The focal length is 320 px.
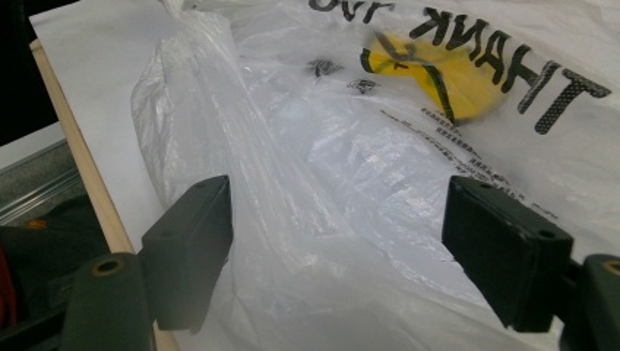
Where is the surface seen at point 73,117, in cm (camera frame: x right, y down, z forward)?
(-19.9, -4.8, 26.6)

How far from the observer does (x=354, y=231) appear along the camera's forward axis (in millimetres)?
161

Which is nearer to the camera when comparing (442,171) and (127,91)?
(442,171)

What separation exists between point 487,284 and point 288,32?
0.234m

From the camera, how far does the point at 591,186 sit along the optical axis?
0.122m

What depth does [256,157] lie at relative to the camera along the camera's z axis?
0.603 ft

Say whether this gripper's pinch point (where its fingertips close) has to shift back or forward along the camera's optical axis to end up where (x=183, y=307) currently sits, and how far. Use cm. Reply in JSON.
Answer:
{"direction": "back", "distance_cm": 4.1}

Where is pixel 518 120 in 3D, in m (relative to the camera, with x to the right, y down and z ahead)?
(0.098, -0.026, 0.148)

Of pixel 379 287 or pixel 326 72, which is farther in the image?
pixel 326 72

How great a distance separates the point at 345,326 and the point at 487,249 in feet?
0.256

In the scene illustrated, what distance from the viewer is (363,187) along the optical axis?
0.574 feet

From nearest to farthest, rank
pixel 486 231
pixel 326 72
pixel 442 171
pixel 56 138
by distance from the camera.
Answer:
pixel 486 231
pixel 442 171
pixel 326 72
pixel 56 138

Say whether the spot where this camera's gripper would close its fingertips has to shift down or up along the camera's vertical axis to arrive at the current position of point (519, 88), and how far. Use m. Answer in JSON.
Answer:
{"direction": "up", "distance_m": 0.046}

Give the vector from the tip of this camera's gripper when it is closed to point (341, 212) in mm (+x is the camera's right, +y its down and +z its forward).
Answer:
(8, 13, 56)

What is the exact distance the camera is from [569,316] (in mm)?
63

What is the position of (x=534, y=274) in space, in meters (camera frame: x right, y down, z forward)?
(0.046, 0.020, 0.065)

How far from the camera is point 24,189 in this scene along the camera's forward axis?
1.095 m

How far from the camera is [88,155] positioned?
23.6cm

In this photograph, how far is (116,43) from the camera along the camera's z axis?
341 mm

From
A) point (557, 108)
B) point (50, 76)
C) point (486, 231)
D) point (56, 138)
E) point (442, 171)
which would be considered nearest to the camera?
point (486, 231)

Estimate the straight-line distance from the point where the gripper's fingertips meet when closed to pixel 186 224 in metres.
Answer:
0.054

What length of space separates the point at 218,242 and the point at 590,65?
150 millimetres

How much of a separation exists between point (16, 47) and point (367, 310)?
1369 mm

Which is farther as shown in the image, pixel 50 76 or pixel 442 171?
pixel 50 76

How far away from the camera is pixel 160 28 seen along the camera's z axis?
0.351m

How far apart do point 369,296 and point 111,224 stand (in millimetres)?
157
